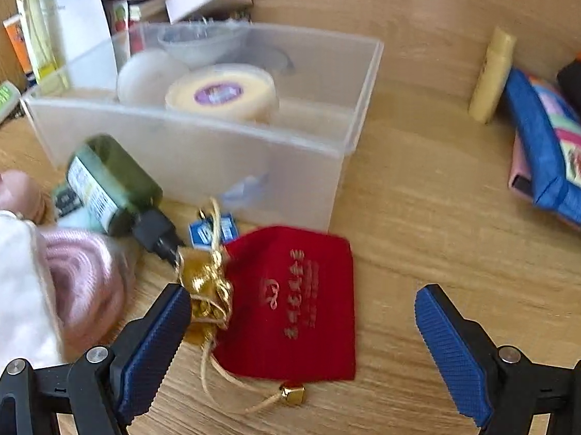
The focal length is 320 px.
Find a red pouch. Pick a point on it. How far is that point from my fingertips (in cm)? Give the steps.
Where the fingertips would meet: at (303, 293), depth ≈ 12.9 cm
Red pouch: at (293, 303), depth ≈ 14.4 cm
Ahead = object depth − fingertip depth = 14.4 − 12.9 = 1.5 cm
Right of the fingertips ≈ -0.4 cm
Down from the fingertips ≈ 0.9 cm
Total distance = √(ahead² + right² + down²) = √(1.5² + (-0.4)² + 0.9²) = 1.8 cm
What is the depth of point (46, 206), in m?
0.198
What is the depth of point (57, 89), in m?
0.201
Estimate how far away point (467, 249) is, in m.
0.184
